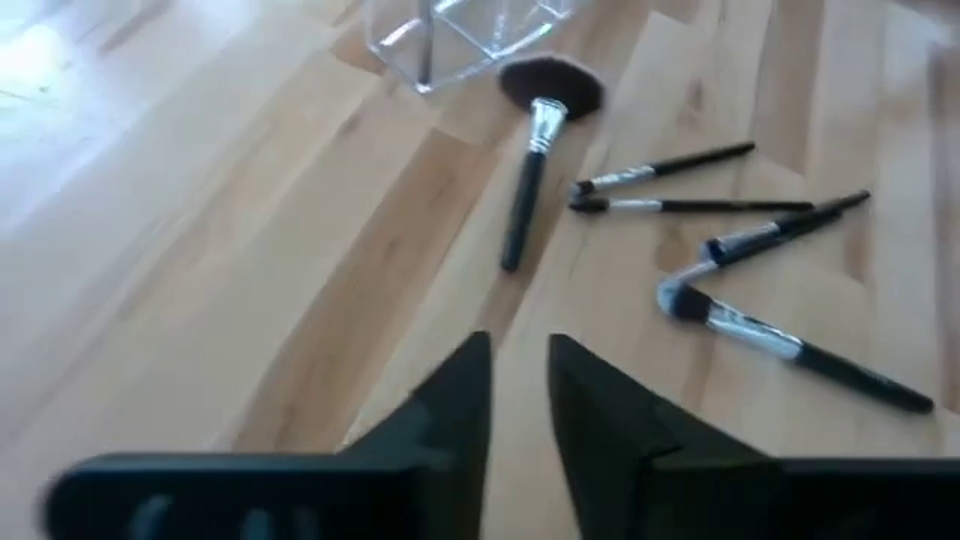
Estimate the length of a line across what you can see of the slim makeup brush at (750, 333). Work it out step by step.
Actual span ≈ 14.6 cm
Edges: (657, 290), (921, 413)
Apparent span = √((921 - 657)² + (413 - 290)²) = 291 px
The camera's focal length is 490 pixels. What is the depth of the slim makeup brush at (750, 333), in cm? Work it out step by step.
Depth = focal length · actual span / apparent span = 490 · 14.6 / 291 = 24.6 cm
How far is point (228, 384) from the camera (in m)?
0.202
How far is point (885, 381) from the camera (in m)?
0.242
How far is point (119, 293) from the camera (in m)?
0.211
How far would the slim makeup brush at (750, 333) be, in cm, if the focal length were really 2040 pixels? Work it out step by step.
Depth = focal length · actual span / apparent span = 2040 · 14.6 / 291 = 102.4 cm
